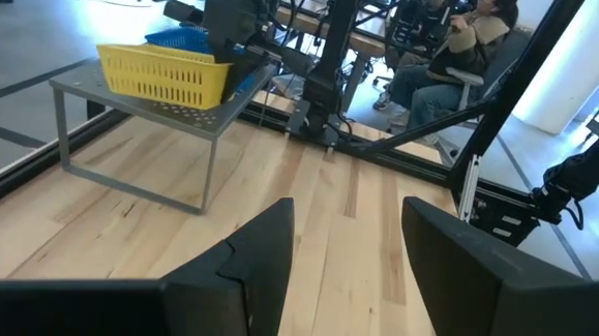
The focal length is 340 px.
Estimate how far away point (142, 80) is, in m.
0.381
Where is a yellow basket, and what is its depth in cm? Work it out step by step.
Pixel: (169, 75)
Edge pixels: (101, 64), (224, 85)
Size in pixels = √((224 - 101)² + (85 - 64)²) = 125 px
Actual size ≈ 13.6 cm
Depth = focal length × actual size / size in pixels = 340 × 13.6 / 125 = 37.0 cm
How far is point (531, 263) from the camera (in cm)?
6.4
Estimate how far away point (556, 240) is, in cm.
236.1
